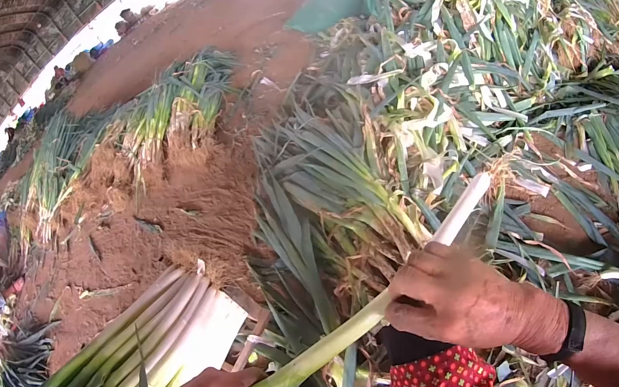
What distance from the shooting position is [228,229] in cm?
132.9

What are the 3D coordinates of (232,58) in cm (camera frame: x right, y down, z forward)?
(-62.6, -109.1, 234.6)

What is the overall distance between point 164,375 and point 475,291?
63.0 cm

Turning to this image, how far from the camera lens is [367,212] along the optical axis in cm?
94.1

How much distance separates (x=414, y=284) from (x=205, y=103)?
188.9 cm

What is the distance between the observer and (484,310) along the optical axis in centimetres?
22.1

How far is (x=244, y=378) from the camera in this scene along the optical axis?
0.892ft

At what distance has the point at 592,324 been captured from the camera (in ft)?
0.661

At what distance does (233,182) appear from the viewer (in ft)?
4.953

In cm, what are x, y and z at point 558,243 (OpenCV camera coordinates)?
(89.2, 17.2, 86.4)

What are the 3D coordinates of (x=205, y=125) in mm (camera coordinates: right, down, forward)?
(-613, -404, 1760)

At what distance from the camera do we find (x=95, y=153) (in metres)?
2.006

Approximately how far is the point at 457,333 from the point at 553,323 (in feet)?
0.369

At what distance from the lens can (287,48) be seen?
227.1 cm

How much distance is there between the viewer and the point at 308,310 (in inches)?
36.48

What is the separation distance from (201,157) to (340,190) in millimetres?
903

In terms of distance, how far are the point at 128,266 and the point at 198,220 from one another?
20.84 inches

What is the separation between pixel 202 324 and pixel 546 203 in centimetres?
114.4
